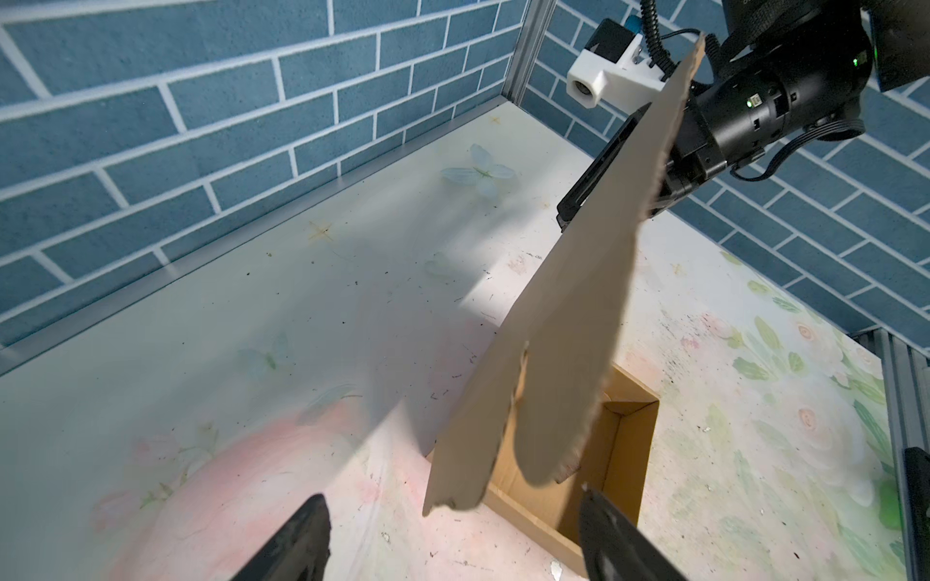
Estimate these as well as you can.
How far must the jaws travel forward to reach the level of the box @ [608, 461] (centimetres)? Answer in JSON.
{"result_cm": 15.2}
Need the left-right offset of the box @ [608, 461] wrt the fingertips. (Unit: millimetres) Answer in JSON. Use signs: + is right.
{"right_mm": 146}
